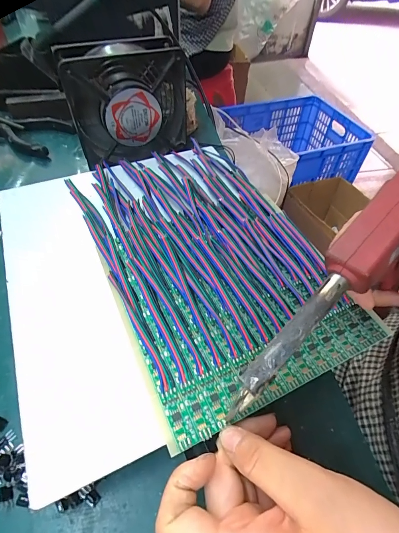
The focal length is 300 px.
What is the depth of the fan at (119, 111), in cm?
33.1
